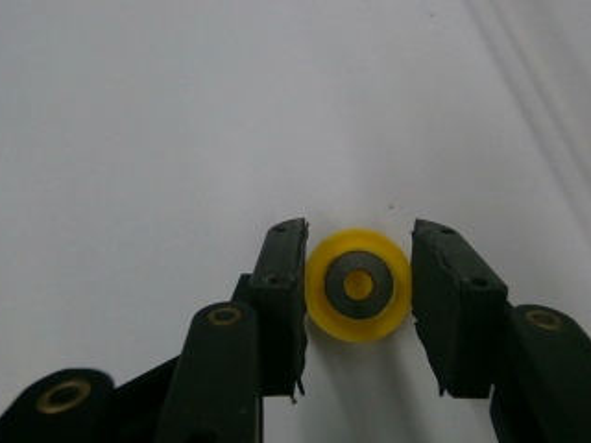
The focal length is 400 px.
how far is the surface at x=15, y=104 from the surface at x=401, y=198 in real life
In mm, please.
138 mm
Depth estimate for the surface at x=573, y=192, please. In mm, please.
118 mm
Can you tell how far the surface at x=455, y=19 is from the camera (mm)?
138 mm
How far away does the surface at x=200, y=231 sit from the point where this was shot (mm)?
127 mm
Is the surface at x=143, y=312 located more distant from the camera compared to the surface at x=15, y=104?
no
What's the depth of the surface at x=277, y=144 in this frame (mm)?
132 mm
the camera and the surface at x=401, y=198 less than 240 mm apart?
yes
